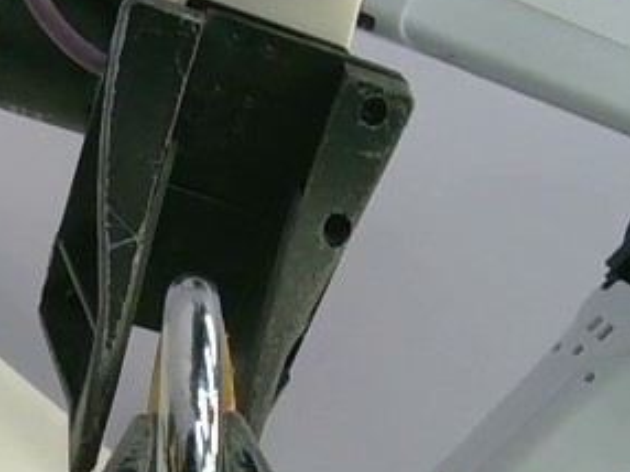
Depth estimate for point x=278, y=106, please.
Somewhere near 243 millimeters.
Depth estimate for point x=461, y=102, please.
Somewhere near 697 millimeters.
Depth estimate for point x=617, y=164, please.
Somewhere near 709 millimeters.
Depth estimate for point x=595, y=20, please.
Somewhere near 337 millimeters.
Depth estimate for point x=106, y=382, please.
Somewhere near 202 millimeters.
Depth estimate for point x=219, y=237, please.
Somewhere near 252 millimeters.
